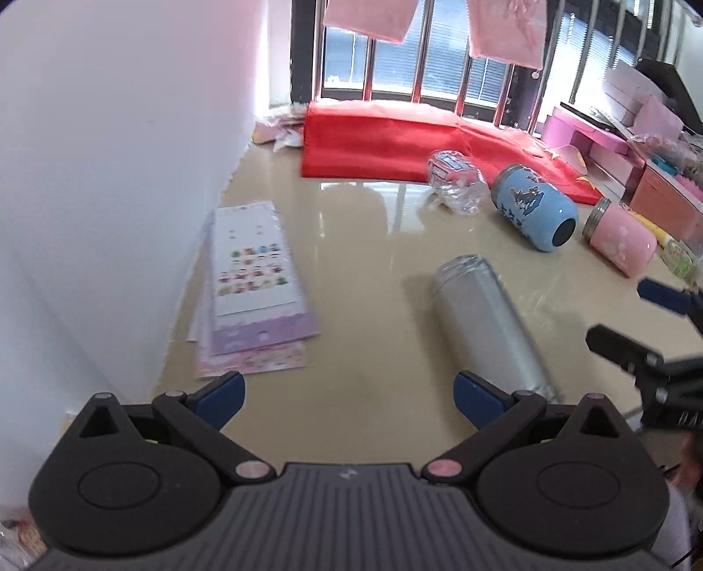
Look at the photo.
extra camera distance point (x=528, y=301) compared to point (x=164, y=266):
66 mm.
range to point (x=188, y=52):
240 mm.
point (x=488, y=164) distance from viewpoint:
577 mm.
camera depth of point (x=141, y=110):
183 mm.
